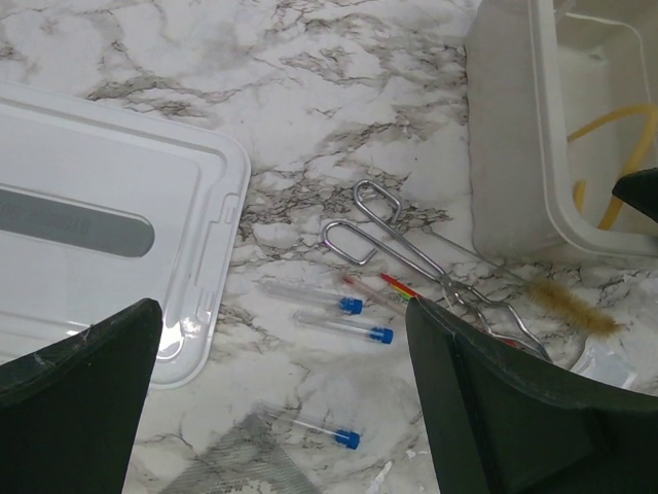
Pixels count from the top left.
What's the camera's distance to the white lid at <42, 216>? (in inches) 13.0
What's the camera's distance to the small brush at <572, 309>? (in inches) 16.7
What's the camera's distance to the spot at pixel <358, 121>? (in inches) 16.7
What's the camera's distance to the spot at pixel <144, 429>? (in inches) 12.8
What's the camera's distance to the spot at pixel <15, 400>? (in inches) 2.7
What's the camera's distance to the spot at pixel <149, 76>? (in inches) 15.4
